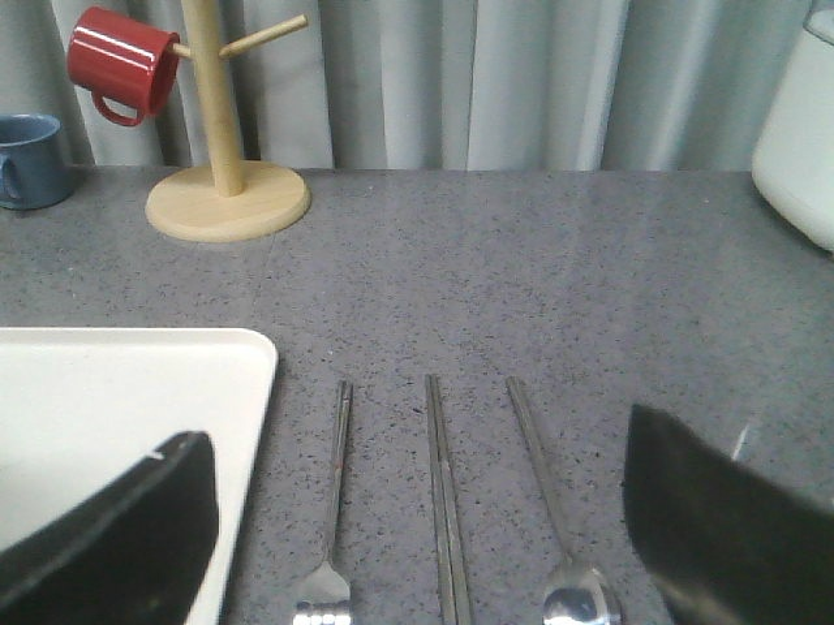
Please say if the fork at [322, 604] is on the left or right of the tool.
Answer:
Should be left.
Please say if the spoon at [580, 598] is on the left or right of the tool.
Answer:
Should be right.
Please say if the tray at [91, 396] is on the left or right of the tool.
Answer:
Should be left.
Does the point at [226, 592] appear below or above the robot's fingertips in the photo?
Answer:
In the photo, the point at [226, 592] is below the robot's fingertips.
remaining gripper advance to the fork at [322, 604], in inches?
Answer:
The fork at [322, 604] is 5.2 in ahead.
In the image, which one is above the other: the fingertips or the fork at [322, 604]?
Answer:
In the image, the fingertips are above the fork at [322, 604].
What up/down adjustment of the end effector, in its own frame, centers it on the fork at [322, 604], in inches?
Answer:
It's 6.6 in down in the gripper's frame.
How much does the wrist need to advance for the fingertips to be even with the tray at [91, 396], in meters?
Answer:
The tray at [91, 396] is 0.256 m ahead.
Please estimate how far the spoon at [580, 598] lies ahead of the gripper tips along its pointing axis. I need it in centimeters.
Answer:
Around 14.0 cm to go.
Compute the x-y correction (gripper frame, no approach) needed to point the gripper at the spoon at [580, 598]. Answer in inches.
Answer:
Shift 3.0 in right and 6.7 in down.
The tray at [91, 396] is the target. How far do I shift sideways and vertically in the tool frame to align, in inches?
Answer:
It's 8.1 in left and 5.0 in down.
